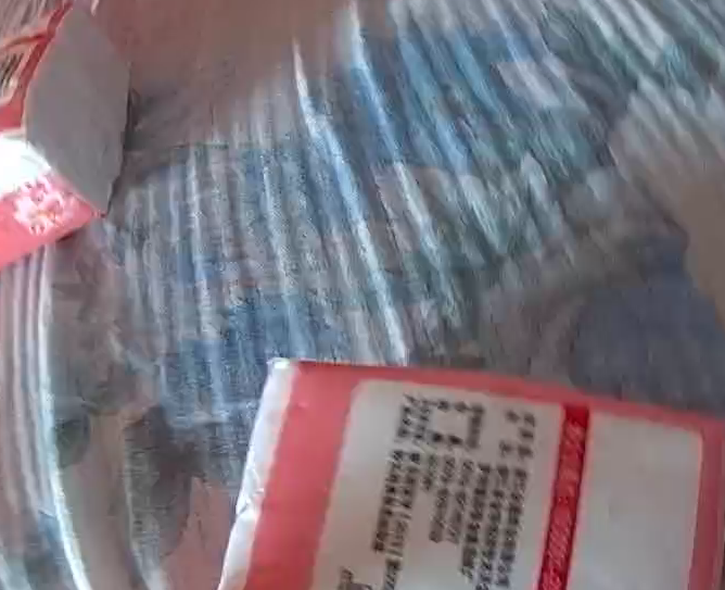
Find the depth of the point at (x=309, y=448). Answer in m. 0.119 m
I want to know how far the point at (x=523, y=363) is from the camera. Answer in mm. 171 mm
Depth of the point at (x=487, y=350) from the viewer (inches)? 6.9 in
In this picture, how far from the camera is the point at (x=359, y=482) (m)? 0.114 m
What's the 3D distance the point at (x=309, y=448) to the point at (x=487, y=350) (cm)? 7.2 cm
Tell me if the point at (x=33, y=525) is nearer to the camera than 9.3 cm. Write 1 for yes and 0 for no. 0
